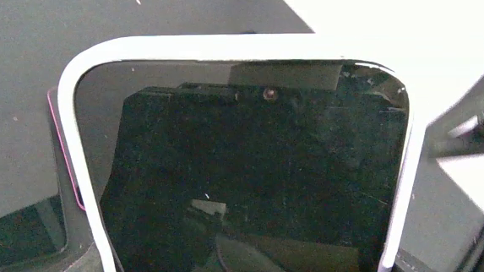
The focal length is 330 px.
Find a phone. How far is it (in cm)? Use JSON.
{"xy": [244, 164], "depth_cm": 7.7}
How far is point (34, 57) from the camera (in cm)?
37.2
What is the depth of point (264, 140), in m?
0.074
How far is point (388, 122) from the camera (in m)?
0.069
